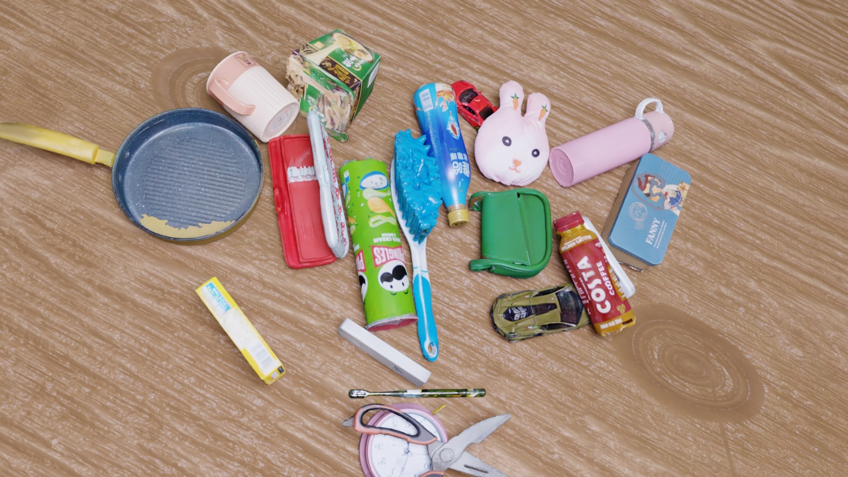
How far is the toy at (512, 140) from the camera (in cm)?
92.3
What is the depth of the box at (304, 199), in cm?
83.3
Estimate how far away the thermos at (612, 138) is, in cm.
94.4
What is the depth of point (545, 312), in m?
0.844
